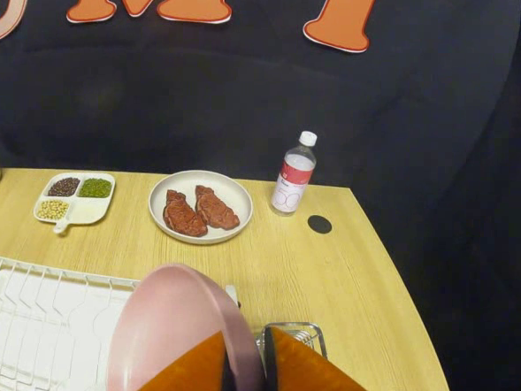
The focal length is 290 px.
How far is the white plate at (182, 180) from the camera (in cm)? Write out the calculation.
Actual span ≈ 19.0 cm
Edges: (149, 207), (253, 207)
Apparent span = 253 - 149 = 104 px
Depth = focal length · actual span / apparent span = 290 · 19.0 / 104 = 53.0 cm
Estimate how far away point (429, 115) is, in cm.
58.9
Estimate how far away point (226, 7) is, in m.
0.39
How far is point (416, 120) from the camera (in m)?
0.60
